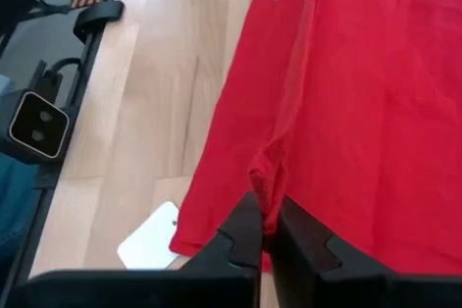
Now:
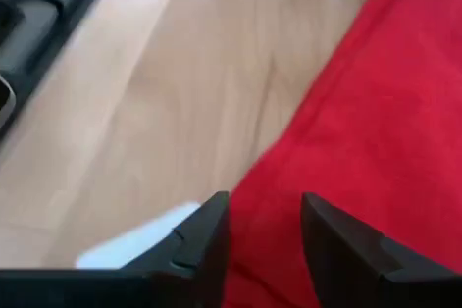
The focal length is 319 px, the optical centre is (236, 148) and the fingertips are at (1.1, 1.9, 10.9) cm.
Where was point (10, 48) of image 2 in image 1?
[60, 94]
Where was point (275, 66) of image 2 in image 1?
[199, 61]
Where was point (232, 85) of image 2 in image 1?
[176, 81]
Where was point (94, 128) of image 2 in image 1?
[111, 123]
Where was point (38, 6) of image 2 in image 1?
[68, 67]
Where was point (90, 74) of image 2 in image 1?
[103, 95]
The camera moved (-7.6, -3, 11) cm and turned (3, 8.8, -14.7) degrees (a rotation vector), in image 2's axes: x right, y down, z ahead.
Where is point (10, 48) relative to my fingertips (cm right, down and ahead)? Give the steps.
Same point in image 1: (60, 94)
Lens distortion: small
Corrected for the turn = (60, 94) rotated by (-3, -8.8, 14.7) degrees = (13, 53)
Shift in y = 53 - 48 = 5 px, too small to triangulate
Estimated depth ≈ 15.4 cm
Right of the camera ≈ -11.1 cm
Down from the camera ≈ -4.9 cm
From the fingertips = (right, down, depth) - fingertips = (-11.1, -4.9, 15.4) - (1.1, 1.9, 10.9) = (-12.2, -6.8, 4.5) cm
Would closing now pinch that exact spot? no
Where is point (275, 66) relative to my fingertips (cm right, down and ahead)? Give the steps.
Same point in image 1: (199, 61)
Lens distortion: small
Corrected for the turn = (199, 61) rotated by (-3, -8.8, 14.7) degrees = (171, 64)
Shift in x = 171 - 275 = -104 px
Pixels from centre = 171 - 236 = -65 px
Depth = (focal length × move right - pixels from centre × move ahead) / shift = (319 × (-7.6) - (-65) × 11) / (-104) = (-2424.4 - (-715)) / (-104) = -1709.4 / (-104) = 16.4 cm
Right of the camera = (x - centre x) × depth / focal length = (275 - 236) × 16.4 / 319 = 2.0 cm
Down from the camera = (y - centre y) × depth / focal length = (66 - 148) × 16.4 / 319 = -4.2 cm
From the fingertips = (right, down, depth) - fingertips = (2.0, -4.2, 16.4) - (1.1, 1.9, 10.9) = (0.9, -6.1, 5.5) cm
Would closing now pinch that exact spot? no
